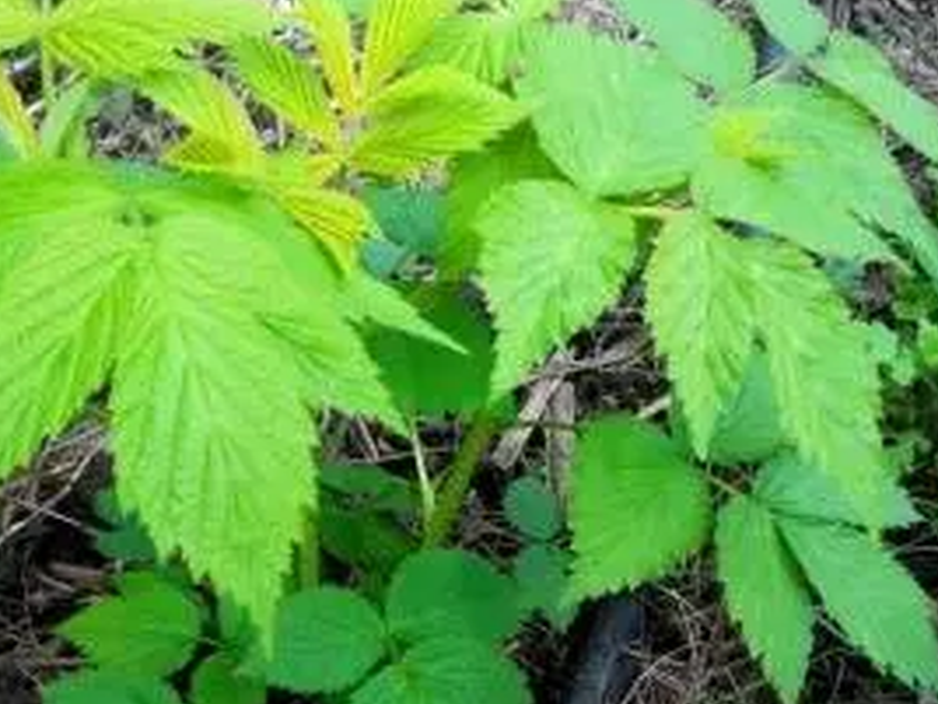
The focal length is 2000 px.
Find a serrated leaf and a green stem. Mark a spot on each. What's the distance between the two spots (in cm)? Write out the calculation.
Serrated leaf: pixel (211, 415), depth ≈ 46.3 cm
Green stem: pixel (460, 481), depth ≈ 65.0 cm
Offset across the image ≈ 7.1 cm
Depth offset = 65.0 − 46.3 = 18.7 cm
Total distance = √(offset across the image² + depth offset²) = √(7.1² + 18.7²) = 20.0 cm
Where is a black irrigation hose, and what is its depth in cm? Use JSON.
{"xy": [600, 646], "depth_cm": 72.5}
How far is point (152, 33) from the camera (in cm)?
52.4
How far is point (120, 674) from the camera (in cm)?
64.3
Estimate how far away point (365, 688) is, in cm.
62.1
